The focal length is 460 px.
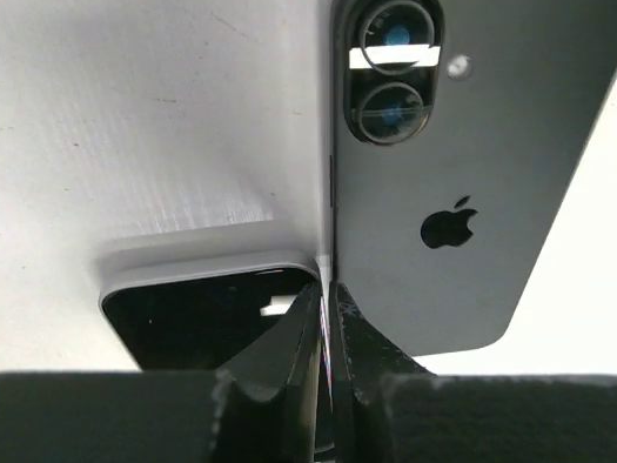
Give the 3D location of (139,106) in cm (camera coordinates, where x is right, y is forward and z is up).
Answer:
(-4.0, 11.1, 3.0)

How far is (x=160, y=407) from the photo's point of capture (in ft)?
0.108

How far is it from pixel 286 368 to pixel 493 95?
0.084m

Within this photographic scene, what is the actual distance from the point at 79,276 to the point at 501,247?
0.137m

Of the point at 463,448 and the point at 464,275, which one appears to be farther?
the point at 464,275

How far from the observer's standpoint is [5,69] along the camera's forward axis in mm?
103

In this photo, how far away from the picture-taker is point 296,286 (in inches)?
5.89

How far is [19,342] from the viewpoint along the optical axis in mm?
168

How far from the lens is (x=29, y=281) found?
148 mm

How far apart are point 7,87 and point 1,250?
0.055 meters

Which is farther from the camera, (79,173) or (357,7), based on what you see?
(79,173)

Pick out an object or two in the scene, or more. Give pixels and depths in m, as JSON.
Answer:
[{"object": "phone", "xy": [478, 160], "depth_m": 0.128}]

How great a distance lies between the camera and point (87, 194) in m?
0.127

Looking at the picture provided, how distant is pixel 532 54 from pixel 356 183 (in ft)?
0.175

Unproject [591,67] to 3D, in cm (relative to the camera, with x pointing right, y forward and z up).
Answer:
(6.9, 10.8, 4.0)

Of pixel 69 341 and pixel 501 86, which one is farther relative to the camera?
pixel 69 341

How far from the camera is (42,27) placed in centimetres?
9.8

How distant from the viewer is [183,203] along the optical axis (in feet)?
0.433
